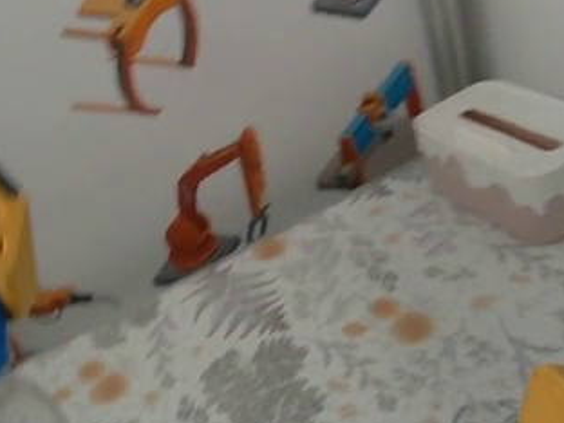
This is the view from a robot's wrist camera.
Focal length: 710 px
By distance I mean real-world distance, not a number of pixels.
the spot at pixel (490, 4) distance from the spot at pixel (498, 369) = 50 centimeters.
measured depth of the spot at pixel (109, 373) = 75 centimeters.
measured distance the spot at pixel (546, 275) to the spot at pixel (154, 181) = 44 centimeters.
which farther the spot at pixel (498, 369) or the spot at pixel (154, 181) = The spot at pixel (154, 181).
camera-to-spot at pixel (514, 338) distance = 64 centimeters.
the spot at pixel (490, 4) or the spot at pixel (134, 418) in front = The spot at pixel (134, 418).
